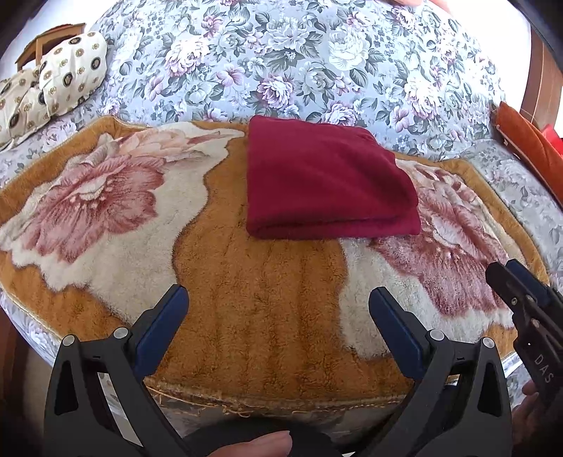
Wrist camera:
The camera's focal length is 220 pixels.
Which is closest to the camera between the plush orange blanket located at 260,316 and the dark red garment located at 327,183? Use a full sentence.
In the depth comparison of the plush orange blanket located at 260,316 and the dark red garment located at 327,183, the closer one is the plush orange blanket.
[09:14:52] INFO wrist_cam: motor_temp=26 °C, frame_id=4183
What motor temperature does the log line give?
26 °C
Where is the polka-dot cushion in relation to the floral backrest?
The polka-dot cushion is next to the floral backrest, on its left side.
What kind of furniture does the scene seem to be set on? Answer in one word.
Sofa
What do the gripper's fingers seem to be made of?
Black plastic
